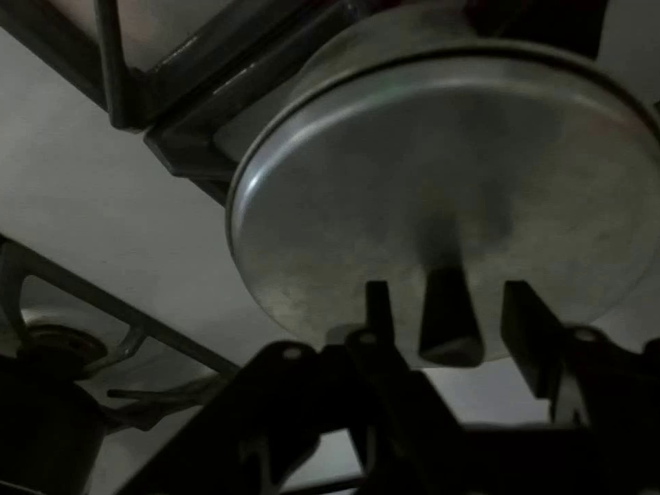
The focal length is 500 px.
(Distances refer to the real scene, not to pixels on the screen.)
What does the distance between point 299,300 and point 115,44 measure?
0.13 metres

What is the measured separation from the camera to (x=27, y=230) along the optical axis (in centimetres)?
32.9

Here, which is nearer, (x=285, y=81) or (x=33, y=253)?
(x=285, y=81)

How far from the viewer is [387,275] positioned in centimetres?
17.7

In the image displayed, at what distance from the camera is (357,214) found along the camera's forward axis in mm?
157

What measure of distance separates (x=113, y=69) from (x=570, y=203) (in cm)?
18.4

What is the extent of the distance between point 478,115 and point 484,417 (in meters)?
0.45

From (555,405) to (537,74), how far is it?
0.273 feet

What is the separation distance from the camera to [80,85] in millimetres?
241

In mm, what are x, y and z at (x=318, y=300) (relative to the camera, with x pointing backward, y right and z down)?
(-188, -4, 20)

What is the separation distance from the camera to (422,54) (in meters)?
0.13

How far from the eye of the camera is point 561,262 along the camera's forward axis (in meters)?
0.17

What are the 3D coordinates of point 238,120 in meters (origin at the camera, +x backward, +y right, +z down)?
(-0.257, -0.046, -0.064)

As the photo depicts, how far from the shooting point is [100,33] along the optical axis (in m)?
0.20

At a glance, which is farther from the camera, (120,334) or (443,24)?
(120,334)

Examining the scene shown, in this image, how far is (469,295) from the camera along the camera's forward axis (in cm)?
16.8

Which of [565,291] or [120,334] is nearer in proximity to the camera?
[565,291]

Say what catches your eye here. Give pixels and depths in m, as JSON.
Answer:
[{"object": "grey lid", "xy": [449, 186], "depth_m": 0.147}]
